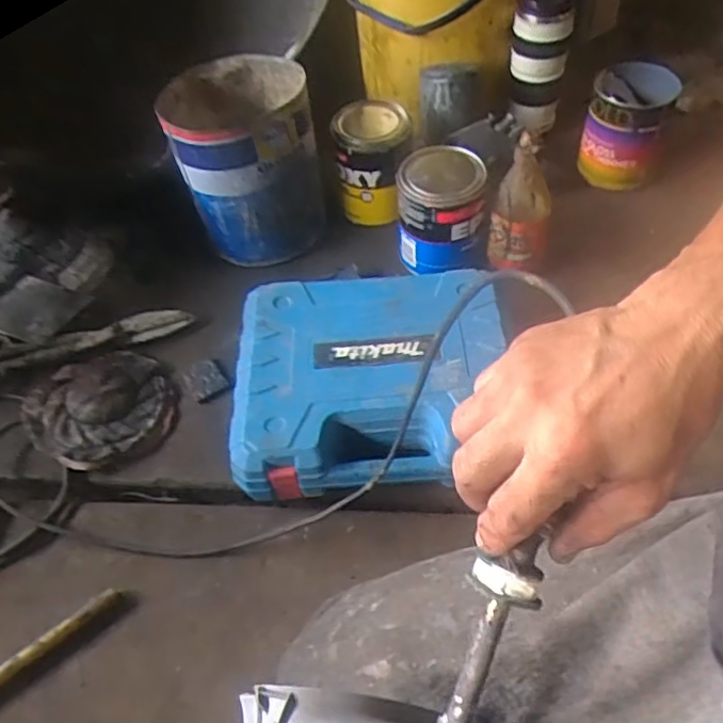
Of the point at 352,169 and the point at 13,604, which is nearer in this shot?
the point at 13,604

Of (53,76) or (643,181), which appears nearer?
(53,76)

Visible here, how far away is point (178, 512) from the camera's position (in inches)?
25.88

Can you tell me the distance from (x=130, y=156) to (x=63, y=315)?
22.5cm

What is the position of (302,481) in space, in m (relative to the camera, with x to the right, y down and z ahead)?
(-0.054, 0.110, 0.613)

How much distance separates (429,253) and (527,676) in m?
0.506

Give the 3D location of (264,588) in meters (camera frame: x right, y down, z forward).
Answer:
(-0.089, 0.208, 0.612)

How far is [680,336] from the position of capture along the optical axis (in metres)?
0.268

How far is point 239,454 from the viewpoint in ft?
2.013

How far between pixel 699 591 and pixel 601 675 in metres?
0.073

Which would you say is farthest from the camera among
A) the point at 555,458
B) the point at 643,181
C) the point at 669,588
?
the point at 643,181

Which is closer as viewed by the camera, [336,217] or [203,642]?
[203,642]

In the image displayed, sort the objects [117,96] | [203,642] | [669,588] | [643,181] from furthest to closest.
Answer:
[643,181], [117,96], [203,642], [669,588]

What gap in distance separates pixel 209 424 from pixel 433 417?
0.250m

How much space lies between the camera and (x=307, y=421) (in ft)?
2.045

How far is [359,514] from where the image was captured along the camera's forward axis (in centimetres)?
64.2

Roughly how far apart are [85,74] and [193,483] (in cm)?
49.3

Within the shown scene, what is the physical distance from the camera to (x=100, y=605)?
594mm

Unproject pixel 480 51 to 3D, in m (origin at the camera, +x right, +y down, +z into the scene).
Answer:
(0.156, -0.407, 0.876)

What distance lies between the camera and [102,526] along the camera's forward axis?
2.153 feet

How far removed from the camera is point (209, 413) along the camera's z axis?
0.726m

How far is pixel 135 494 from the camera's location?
0.679 m

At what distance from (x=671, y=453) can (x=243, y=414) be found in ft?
1.421
